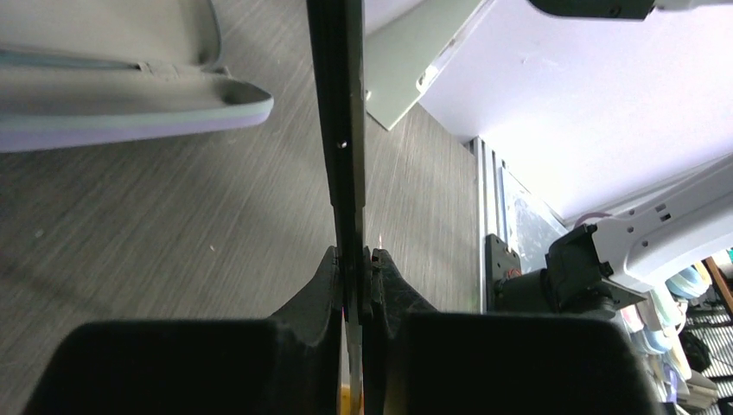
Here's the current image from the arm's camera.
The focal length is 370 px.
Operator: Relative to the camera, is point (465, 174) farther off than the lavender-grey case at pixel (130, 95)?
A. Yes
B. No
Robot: A
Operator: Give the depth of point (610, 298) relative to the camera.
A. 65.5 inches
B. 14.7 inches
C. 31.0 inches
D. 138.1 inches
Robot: B
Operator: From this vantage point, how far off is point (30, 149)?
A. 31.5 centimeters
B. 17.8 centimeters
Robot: B
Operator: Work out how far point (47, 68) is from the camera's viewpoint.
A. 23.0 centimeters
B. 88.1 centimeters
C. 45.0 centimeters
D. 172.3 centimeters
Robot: A
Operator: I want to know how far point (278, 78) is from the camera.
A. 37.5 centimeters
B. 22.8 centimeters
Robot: A
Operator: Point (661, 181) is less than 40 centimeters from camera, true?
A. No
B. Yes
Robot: A
